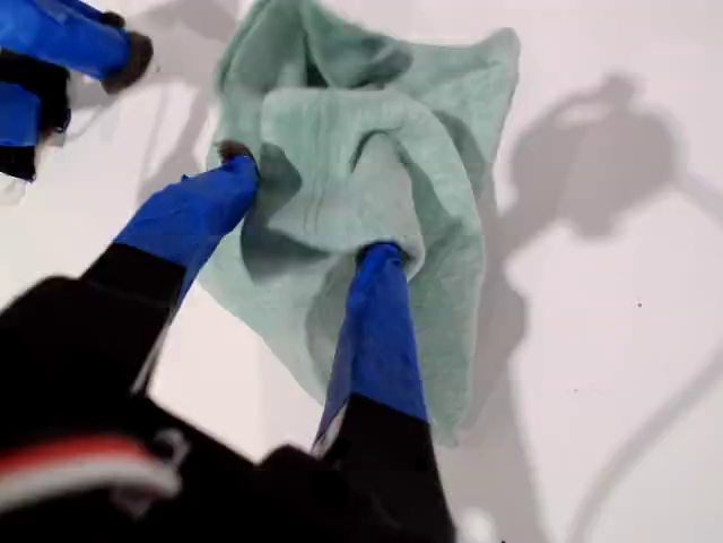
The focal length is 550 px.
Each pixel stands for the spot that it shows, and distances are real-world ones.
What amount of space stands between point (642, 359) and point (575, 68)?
0.408 feet

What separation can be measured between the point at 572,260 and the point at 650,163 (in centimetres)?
4.8

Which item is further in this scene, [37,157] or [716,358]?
[37,157]

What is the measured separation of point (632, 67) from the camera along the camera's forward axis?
22.9 cm

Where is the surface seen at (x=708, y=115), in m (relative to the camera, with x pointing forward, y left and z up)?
(0.215, -0.135, 0.060)

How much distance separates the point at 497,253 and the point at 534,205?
0.03m

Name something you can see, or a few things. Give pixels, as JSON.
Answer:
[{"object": "t-shirt", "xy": [453, 171]}]

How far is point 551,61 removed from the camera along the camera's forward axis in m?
0.24

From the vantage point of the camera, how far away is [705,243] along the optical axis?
213mm

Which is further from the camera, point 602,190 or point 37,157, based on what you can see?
point 37,157

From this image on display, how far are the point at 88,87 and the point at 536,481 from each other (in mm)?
370

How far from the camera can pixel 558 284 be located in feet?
0.77

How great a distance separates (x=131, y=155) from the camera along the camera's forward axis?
1.186 feet

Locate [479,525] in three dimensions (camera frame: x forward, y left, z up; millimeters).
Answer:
(244, -53, -111)

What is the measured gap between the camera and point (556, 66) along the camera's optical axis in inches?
9.57

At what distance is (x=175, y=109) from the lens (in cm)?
34.6

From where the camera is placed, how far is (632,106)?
228 millimetres
